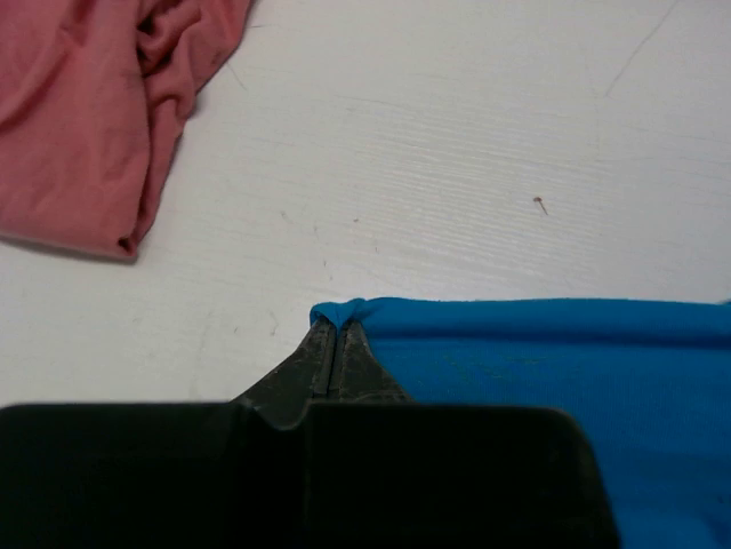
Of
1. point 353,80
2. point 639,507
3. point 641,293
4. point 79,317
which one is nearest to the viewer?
point 639,507

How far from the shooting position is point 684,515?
0.157m

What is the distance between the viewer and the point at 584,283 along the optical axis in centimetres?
20.1

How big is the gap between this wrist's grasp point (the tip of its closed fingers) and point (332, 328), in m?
0.018

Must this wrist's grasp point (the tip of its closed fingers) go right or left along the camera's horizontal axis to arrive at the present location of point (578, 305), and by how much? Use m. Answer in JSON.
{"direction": "right", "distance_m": 0.095}

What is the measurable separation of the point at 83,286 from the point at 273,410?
19.6cm

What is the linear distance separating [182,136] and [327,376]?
206mm

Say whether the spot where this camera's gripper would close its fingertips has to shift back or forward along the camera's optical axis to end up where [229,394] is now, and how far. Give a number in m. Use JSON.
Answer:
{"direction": "forward", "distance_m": 0.051}

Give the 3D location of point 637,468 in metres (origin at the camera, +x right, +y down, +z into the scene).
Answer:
(0.104, 0.070, 0.164)

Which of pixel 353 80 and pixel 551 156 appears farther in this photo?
pixel 353 80

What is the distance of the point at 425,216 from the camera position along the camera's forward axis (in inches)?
8.63

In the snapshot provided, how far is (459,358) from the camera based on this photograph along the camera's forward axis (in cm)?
18.7

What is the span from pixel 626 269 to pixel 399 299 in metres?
0.104

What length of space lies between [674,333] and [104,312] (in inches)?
9.92

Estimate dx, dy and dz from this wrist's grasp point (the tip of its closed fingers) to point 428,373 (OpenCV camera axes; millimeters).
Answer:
(35, 22, 37)

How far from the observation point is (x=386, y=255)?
0.215m

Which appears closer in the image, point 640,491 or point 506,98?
point 640,491

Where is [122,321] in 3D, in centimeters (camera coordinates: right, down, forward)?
(-11.4, 2.1, 21.6)

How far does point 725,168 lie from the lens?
0.698 ft

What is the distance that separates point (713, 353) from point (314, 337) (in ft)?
0.518

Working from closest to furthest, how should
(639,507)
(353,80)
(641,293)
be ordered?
(639,507) < (641,293) < (353,80)

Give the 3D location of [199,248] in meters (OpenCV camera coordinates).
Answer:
(-0.079, -0.015, 0.225)

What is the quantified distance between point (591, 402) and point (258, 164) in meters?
0.191

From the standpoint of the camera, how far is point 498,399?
0.590ft

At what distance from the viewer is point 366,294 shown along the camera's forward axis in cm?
20.9

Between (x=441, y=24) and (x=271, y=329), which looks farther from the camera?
(x=441, y=24)

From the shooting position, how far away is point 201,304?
215 mm
